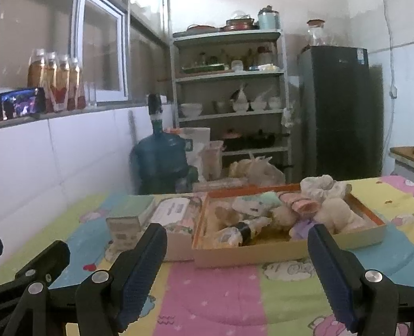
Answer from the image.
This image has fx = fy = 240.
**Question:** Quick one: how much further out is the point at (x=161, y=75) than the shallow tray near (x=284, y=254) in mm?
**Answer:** 1850 mm.

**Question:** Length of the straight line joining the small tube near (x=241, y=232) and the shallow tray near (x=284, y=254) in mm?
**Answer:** 76 mm.

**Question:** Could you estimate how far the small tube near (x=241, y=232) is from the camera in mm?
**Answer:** 362 mm.

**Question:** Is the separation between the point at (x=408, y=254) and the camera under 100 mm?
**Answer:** No.

